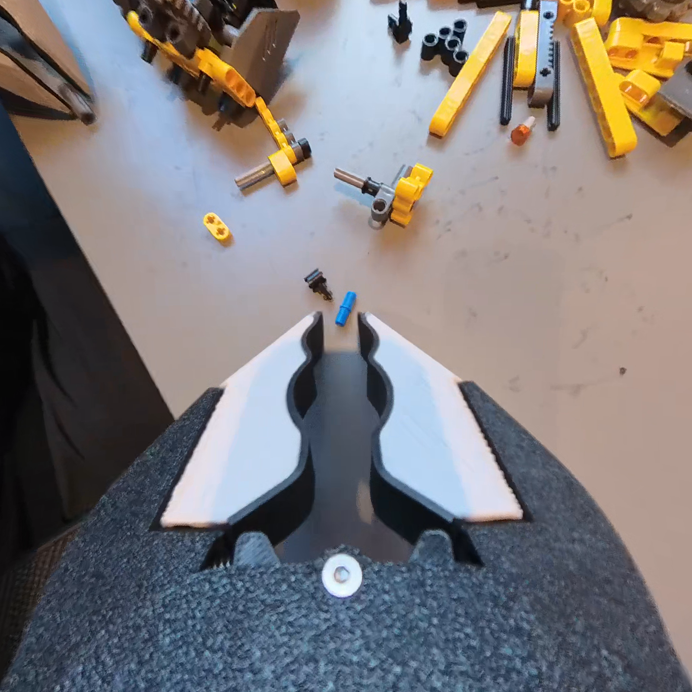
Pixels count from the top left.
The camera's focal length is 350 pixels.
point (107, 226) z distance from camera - 17.4 centimeters
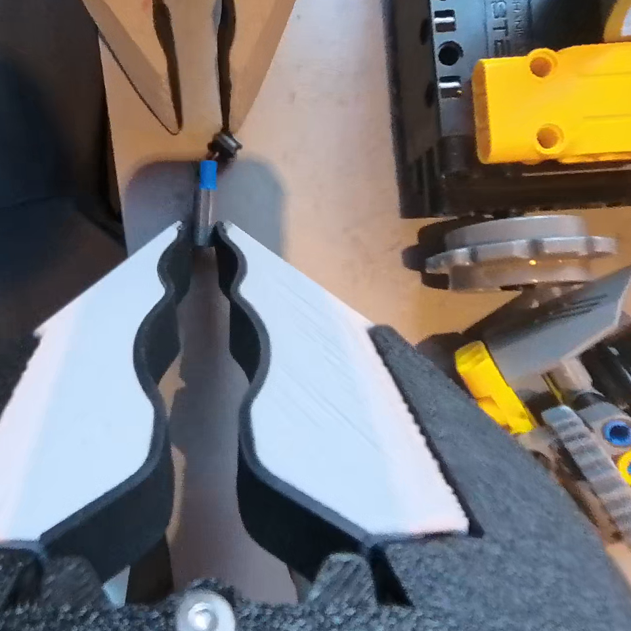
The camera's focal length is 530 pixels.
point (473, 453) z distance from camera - 8.1 centimeters
